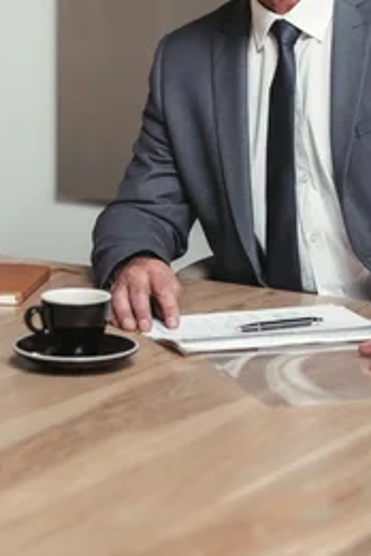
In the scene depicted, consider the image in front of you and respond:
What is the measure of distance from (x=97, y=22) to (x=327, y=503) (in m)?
3.03

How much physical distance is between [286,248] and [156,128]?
33 cm

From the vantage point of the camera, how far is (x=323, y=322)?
2153 millimetres

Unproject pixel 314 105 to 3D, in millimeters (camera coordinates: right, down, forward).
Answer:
(219, -293, 2715)

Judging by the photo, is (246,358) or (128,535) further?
(246,358)

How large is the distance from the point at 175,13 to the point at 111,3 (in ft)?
0.71

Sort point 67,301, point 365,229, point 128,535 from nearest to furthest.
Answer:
point 128,535
point 67,301
point 365,229

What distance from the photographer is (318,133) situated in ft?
8.88

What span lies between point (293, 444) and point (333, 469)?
0.09 meters

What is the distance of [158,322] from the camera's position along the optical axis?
2.20 m

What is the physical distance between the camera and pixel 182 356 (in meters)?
2.02

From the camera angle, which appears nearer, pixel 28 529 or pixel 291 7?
pixel 28 529

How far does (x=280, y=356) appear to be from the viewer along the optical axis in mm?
2003

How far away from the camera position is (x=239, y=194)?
105 inches

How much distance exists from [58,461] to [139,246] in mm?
948

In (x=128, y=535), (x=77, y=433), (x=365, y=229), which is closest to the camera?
(x=128, y=535)

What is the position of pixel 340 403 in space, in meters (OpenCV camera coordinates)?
(0.17, 0.14, 1.79)

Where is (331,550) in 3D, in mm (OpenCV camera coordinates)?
(120, 224, 1338)

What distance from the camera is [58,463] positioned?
1.57 m

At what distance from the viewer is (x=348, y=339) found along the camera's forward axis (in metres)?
2.07

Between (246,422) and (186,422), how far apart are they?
6cm

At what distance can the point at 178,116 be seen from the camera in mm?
2762
